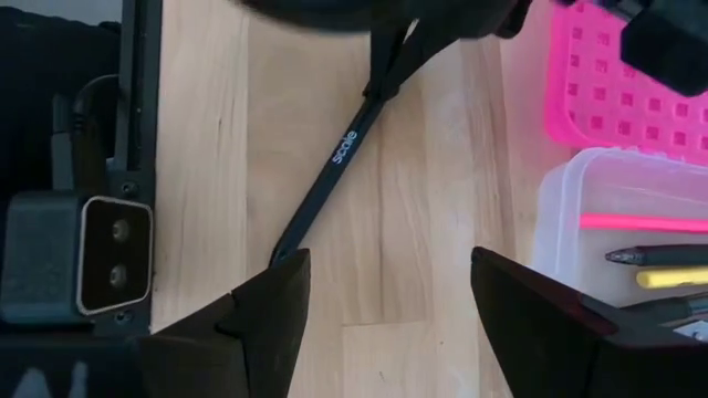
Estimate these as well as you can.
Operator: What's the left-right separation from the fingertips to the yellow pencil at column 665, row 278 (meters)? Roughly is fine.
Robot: 0.14 right
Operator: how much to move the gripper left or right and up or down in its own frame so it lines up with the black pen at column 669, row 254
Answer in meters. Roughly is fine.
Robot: 0.15 right, then 0.03 down
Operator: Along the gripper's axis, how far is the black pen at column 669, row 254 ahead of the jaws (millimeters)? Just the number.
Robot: 61
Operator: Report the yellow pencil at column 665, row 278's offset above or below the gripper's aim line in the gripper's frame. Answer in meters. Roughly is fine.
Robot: 0.04 down
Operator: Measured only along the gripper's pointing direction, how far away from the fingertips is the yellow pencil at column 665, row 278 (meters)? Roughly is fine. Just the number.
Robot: 0.06
